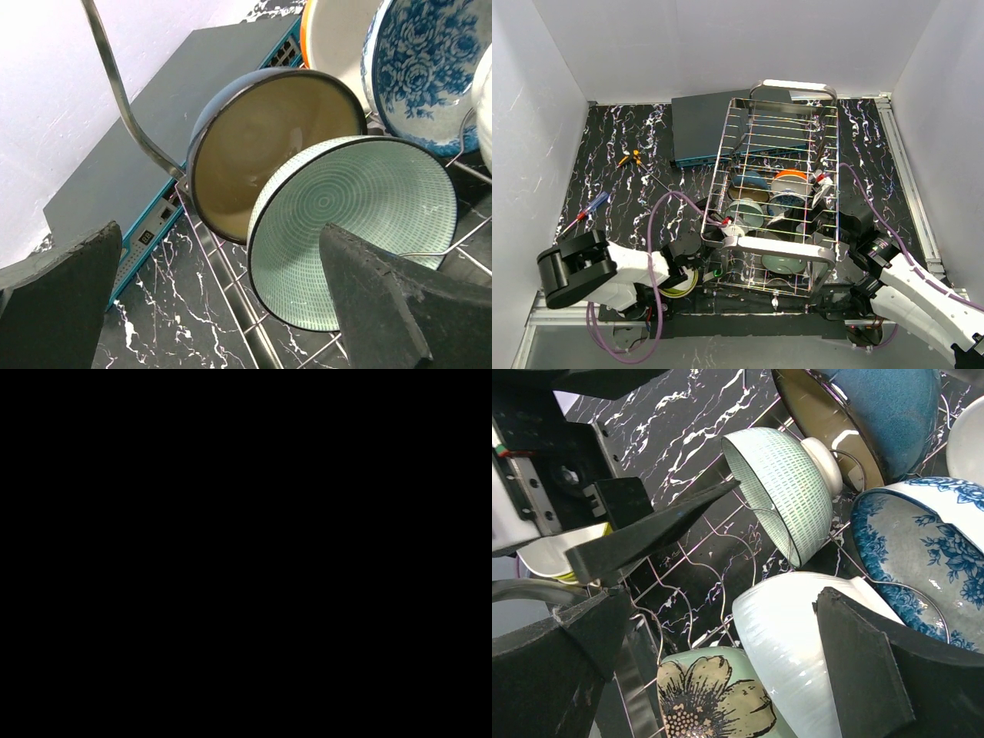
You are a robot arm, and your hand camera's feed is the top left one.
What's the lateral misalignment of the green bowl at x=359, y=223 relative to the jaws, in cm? right: 7.9 cm
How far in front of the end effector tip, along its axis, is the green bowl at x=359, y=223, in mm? 23 mm
